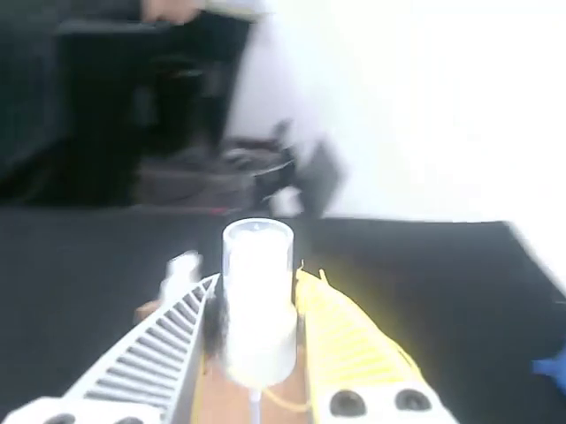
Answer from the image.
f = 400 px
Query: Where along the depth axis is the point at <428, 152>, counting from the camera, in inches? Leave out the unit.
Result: 41.2
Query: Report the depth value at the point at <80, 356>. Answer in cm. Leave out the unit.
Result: 38.9
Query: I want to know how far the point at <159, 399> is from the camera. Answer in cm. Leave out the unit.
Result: 7.8
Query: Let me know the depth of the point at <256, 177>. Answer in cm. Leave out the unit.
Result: 197.4
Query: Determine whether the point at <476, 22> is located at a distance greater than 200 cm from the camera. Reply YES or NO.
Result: NO
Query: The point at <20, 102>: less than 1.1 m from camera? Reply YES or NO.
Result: YES
